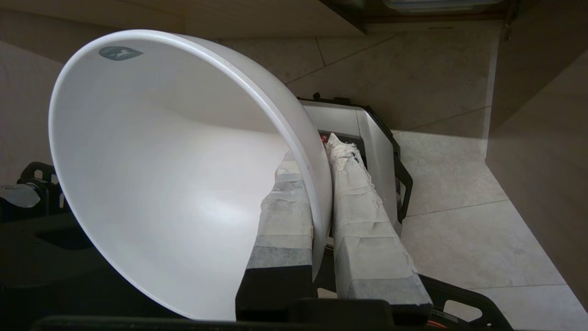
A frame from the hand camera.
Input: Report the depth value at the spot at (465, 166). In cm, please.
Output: 107.1 cm
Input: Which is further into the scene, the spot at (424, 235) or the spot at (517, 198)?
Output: the spot at (424, 235)
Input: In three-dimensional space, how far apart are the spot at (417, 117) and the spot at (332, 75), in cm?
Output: 36.6 cm
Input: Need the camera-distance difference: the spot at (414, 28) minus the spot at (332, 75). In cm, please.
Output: -24.7 cm
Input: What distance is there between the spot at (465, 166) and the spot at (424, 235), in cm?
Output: 31.9 cm
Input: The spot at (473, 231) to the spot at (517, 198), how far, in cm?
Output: 54.3 cm
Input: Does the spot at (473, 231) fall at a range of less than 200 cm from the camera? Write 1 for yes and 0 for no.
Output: 1
